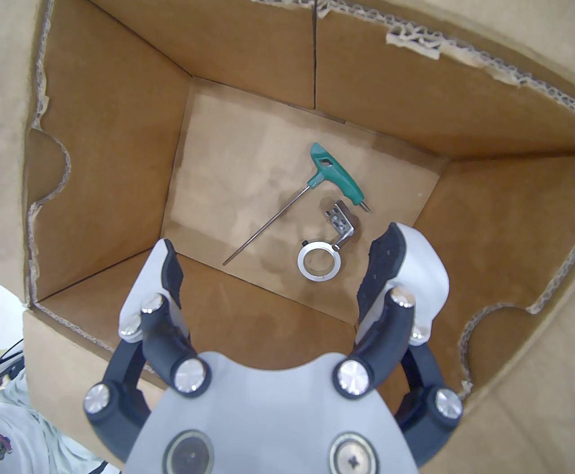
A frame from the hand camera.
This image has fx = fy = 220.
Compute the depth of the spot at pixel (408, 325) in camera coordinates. 0.064 metres.
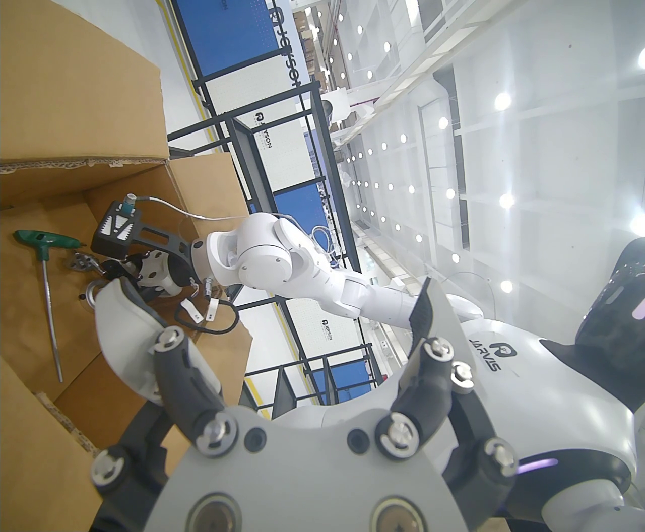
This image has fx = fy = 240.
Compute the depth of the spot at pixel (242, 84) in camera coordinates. 2.549 metres.
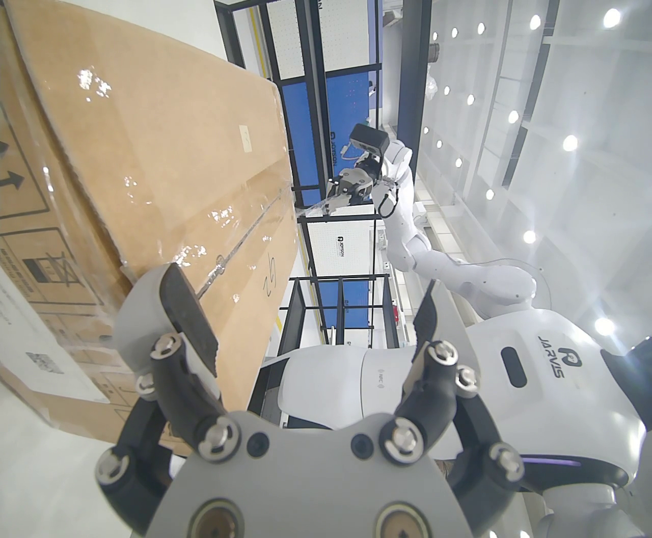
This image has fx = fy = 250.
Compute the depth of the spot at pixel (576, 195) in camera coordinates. 3.329 metres.
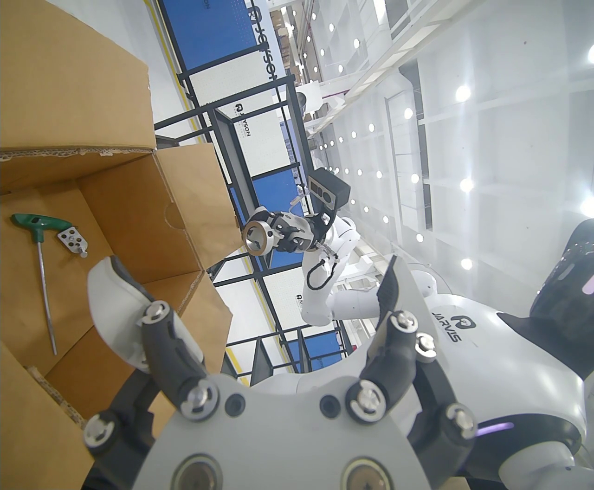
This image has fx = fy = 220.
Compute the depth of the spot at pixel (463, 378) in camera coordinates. 0.292 metres.
